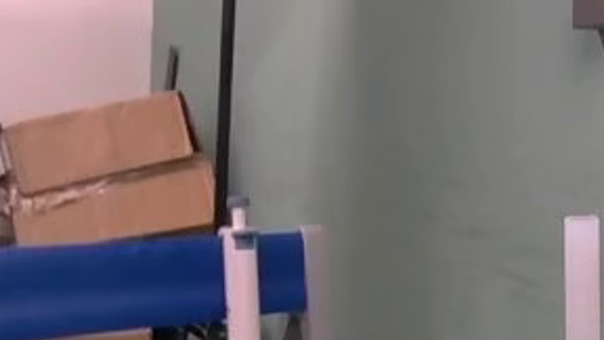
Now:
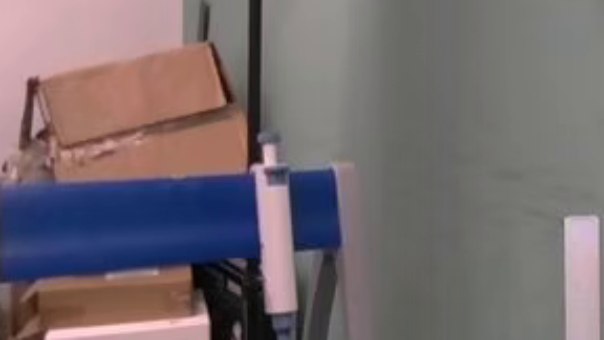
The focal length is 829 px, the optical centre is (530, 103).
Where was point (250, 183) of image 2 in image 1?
[218, 247]
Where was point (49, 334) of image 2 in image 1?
out of view
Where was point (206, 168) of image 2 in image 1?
[171, 223]
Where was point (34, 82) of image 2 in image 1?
out of view
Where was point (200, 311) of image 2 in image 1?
out of view
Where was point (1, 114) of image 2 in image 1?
out of view
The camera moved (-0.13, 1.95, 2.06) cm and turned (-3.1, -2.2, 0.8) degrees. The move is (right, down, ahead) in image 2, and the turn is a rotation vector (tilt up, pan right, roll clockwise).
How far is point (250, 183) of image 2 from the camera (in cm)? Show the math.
Match in image 1: (218, 247)
Lens distortion: small
Without the rotation = (218, 247) rotated by (3.1, 2.2, -0.8) degrees = (258, 204)
Disparity in y = 204 - 183 = 21 px
Pixels from centre = 204 - 103 = 101 px
Depth = (focal length · move down - pixels from centre · move ahead) / disparity = (829 · 1.95 - 101 · 2.06) / 21 = (1616.55 - 208.06) / 21 = 1408.49 / 21 = 67.1 cm
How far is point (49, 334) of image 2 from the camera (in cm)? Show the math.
Match in image 1: out of view, so can't triangulate
Estimated depth ≈ 158.4 cm
